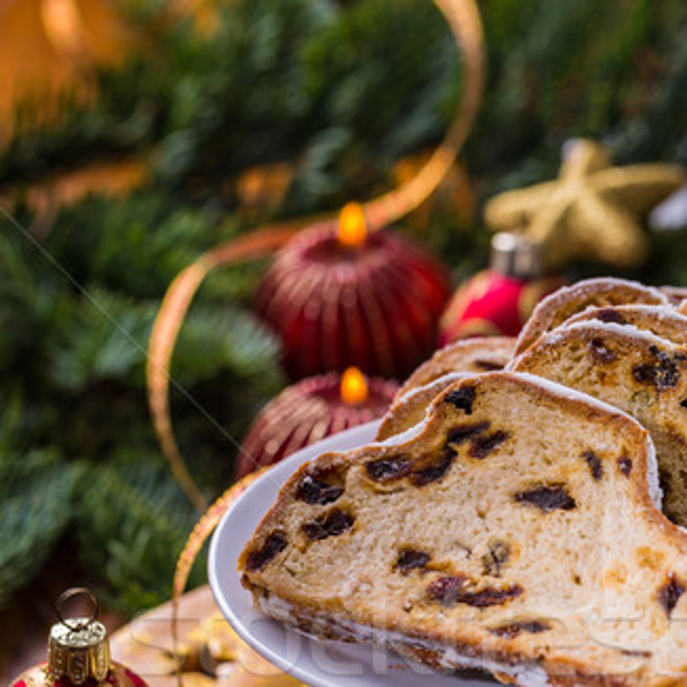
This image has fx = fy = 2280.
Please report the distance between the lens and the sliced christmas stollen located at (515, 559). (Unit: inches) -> 20.9 in
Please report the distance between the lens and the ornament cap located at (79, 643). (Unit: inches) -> 22.5 in
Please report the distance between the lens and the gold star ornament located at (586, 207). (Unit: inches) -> 32.5 in
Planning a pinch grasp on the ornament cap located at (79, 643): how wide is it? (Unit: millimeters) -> 15 mm
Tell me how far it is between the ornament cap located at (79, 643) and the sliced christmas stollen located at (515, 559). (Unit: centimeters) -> 11.7 cm
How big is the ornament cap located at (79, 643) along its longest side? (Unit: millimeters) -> 24 mm
